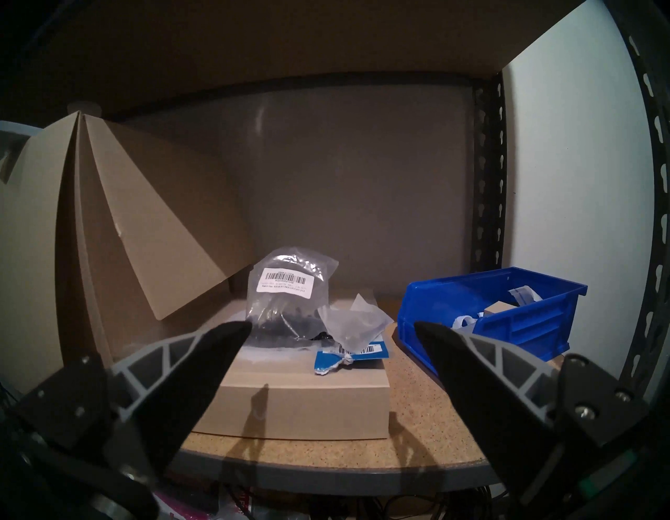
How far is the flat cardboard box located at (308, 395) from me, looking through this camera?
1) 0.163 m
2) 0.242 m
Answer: 1) 0.163 m
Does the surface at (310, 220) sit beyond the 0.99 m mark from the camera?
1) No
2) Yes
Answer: 1) No
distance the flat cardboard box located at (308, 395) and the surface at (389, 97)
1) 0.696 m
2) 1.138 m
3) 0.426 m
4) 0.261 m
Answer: 3) 0.426 m
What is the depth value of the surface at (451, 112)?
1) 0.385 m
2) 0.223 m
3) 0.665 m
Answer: 1) 0.385 m
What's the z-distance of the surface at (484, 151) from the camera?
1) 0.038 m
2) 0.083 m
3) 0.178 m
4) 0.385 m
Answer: 4) 0.385 m
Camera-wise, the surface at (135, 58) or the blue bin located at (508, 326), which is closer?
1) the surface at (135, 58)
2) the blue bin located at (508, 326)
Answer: 2) the blue bin located at (508, 326)
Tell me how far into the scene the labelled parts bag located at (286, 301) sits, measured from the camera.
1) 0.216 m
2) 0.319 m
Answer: 1) 0.216 m
